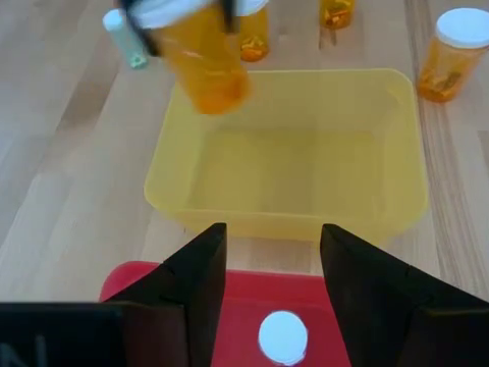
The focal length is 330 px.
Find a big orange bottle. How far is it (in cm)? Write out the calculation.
Pixel: (184, 23)
Edge pixels: (170, 65), (223, 29)
Apparent size = √((223 − 170)² + (65 − 29)²) = 64 px
Real size ≈ 3.4 cm
Distance from the camera = focal length × real size / apparent size = 330 × 3.4 / 64 = 17.5 cm
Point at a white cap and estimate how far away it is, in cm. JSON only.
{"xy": [468, 30], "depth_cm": 25.5}
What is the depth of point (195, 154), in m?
0.31
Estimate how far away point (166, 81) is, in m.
0.38
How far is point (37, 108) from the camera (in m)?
0.39
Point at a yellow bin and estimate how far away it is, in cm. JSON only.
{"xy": [291, 164], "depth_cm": 30.1}
